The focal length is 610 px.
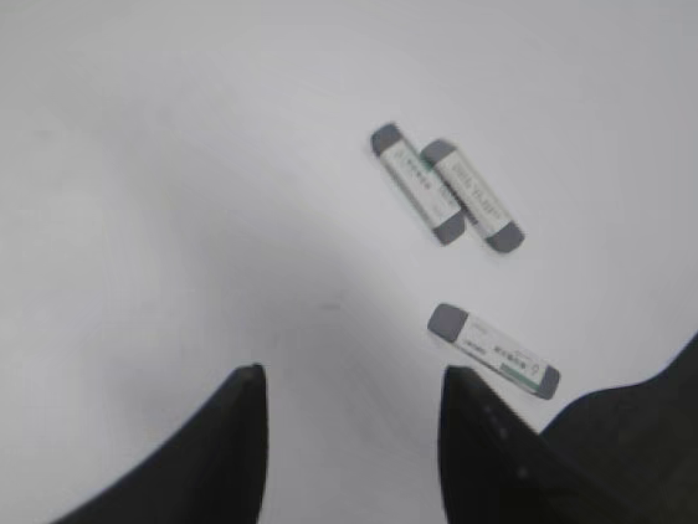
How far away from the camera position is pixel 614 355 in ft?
1.029

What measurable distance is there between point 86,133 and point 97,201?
3.2 centimetres

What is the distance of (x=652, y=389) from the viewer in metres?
0.316

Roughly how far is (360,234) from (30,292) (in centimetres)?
14.5

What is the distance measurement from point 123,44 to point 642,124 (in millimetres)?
276

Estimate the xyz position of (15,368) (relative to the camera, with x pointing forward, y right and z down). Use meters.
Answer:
(0.246, -0.134, 0.042)

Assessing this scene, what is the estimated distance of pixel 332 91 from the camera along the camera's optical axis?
0.991 ft

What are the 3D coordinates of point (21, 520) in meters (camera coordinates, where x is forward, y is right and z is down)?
(0.237, -0.126, 0.099)

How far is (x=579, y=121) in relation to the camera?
33.4cm

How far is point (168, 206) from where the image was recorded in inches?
10.73

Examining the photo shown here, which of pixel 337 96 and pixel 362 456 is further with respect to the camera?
pixel 337 96

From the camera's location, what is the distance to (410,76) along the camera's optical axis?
314 mm

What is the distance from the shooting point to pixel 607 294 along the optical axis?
31.9 centimetres

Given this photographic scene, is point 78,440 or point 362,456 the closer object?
point 78,440

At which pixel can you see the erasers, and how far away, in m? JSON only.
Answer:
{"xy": [417, 183], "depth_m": 0.295}

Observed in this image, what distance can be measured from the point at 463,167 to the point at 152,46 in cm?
16.0

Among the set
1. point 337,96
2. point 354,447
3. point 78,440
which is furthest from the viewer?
point 337,96

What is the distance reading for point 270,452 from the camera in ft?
0.871
